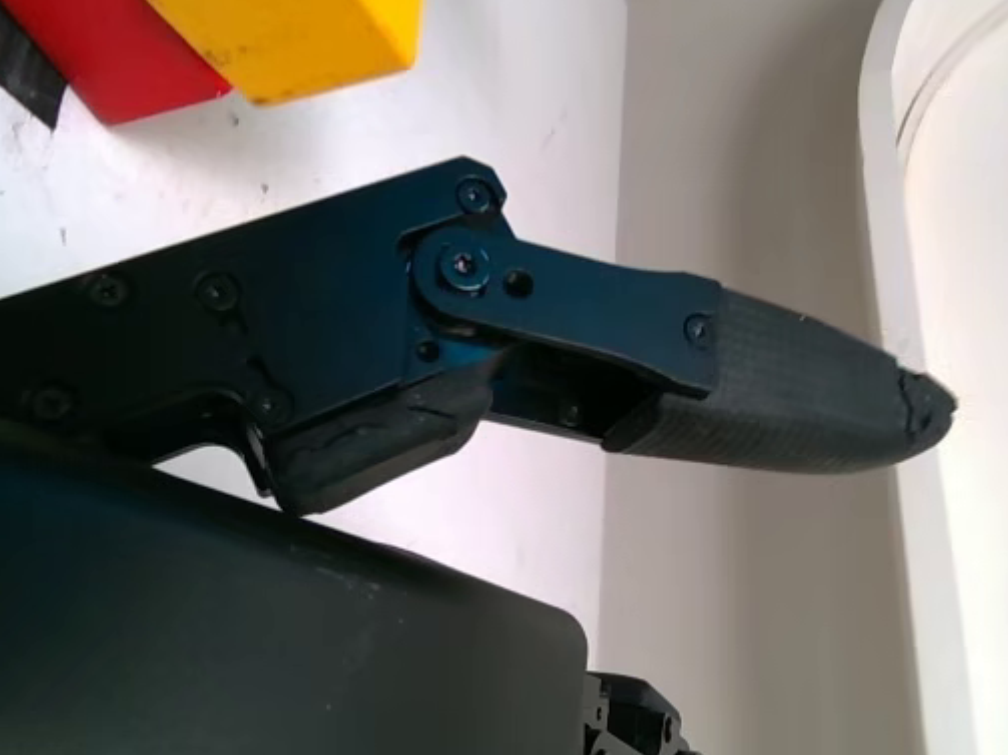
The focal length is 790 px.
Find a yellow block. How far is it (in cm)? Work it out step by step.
Position in the image: (295, 21)
Opposite edges: (169, 23), (417, 23)
Size in the image = 417 - 169 = 248 px
Physical size ≈ 6.1 cm
Distance = focal length × physical size / size in the image = 790 × 6.1 / 248 = 19.4 cm
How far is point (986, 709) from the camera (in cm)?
75.2
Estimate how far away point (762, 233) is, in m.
1.03
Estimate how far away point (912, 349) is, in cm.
76.8
